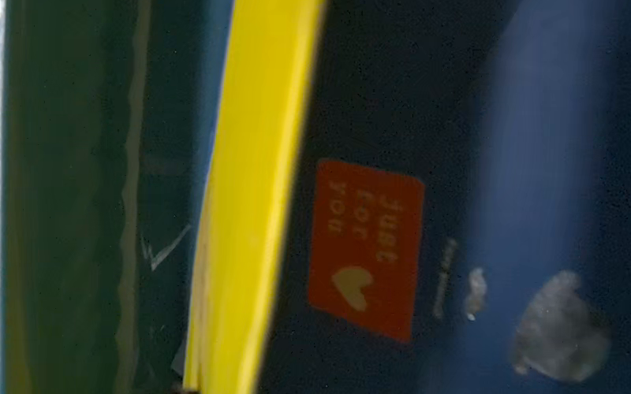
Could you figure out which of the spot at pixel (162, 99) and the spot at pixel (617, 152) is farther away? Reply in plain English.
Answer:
The spot at pixel (162, 99) is more distant.
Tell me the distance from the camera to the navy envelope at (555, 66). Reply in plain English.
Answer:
That's 4.4 inches.
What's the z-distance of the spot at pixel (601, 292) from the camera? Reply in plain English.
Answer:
4.7 inches from the camera.
